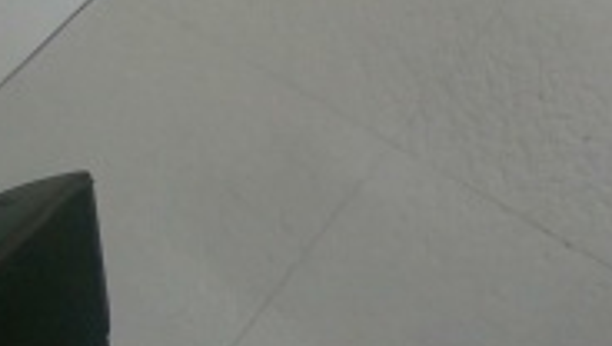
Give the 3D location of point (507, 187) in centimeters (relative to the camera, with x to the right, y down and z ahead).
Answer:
(5.3, 0.4, 18.6)

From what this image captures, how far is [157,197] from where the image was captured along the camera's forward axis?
20.9 centimetres

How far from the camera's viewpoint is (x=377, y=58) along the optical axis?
21.5cm

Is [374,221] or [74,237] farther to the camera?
[374,221]

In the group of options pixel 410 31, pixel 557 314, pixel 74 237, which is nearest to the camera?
pixel 74 237

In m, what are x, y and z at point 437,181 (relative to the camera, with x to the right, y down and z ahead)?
(0.035, 0.002, 0.191)

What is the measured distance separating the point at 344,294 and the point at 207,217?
4.5 centimetres

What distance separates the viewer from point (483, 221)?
183 millimetres

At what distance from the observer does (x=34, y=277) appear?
80 millimetres

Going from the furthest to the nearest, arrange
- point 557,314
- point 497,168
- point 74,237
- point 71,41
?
point 71,41
point 497,168
point 557,314
point 74,237

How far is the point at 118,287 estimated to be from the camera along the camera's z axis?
19.8cm

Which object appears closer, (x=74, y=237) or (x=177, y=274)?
(x=74, y=237)

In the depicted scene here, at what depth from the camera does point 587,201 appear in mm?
179

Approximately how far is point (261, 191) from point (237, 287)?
0.091 ft

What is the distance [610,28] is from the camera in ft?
0.659

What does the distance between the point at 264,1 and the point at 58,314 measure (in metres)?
0.166

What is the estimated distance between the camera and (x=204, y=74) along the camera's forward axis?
226 mm

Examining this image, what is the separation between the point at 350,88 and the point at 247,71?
3.3 cm

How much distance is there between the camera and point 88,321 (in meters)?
0.093

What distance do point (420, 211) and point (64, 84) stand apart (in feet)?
0.399

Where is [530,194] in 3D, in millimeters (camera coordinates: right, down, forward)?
(59, 6, 183)

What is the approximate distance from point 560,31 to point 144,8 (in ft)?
0.439

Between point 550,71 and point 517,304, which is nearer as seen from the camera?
point 517,304
